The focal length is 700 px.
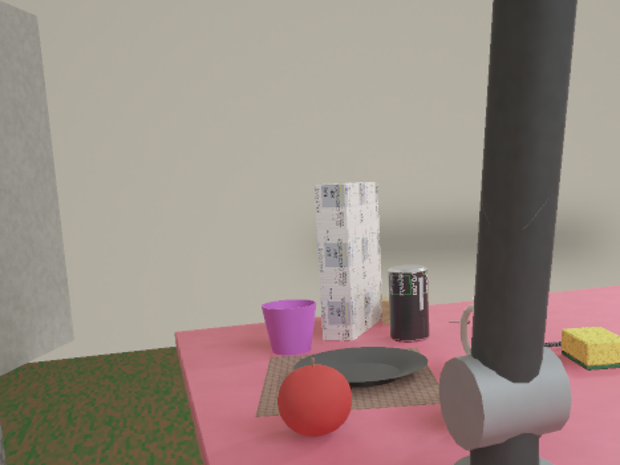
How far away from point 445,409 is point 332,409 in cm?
19.5

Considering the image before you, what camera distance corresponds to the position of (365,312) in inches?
49.31

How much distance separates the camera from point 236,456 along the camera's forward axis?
707 mm

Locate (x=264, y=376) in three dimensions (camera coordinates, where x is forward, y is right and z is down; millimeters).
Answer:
(998, -63, 205)

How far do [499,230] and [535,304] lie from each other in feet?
0.20

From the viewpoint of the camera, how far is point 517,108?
0.46 meters

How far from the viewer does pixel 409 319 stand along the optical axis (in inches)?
44.80

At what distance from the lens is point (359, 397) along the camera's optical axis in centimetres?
86.7

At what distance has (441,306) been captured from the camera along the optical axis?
1449 millimetres

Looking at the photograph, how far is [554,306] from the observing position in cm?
137.5

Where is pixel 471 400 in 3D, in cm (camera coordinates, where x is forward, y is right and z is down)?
(50.5, 12.0, 12.5)

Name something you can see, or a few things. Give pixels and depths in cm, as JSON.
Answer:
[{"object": "can", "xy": [408, 303], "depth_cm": 113.6}, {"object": "box", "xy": [348, 258], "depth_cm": 117.1}, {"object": "cup", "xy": [290, 324], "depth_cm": 110.1}, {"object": "sponge", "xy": [595, 348], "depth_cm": 91.1}]

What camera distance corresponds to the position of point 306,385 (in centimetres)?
72.3
